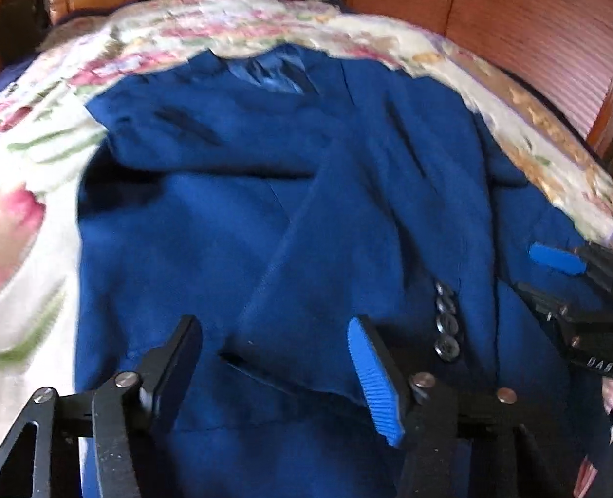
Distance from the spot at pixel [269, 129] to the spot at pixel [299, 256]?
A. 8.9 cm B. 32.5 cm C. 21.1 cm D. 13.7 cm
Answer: D.
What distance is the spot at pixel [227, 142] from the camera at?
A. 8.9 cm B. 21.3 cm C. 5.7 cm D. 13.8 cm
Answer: B.
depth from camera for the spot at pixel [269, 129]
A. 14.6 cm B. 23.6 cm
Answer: B.
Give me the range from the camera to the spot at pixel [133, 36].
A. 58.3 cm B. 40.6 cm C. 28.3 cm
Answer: A.
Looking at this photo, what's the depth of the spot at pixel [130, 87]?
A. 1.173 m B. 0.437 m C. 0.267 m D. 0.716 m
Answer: C.
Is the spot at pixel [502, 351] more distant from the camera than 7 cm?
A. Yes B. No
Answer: A.
